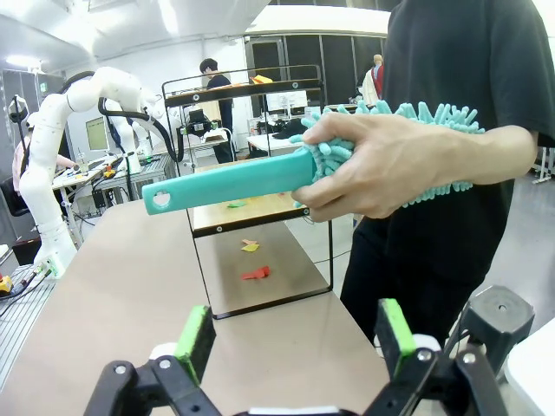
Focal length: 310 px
Is the duster handle at pixel column 226, row 184 nearer the camera than pixel column 101, row 38 is? yes
Pixel column 155, row 244 is how far from the camera (centimeters)? Tell me briefly. About 77.0 cm from the camera.
Assess if pixel column 313, row 340 is at a larger distance from the camera than pixel column 492, row 282. no
Estimate how far from the lens pixel column 506, row 353 is. Measure in centimeters. Tell me briefly. 80.3 cm from the camera.
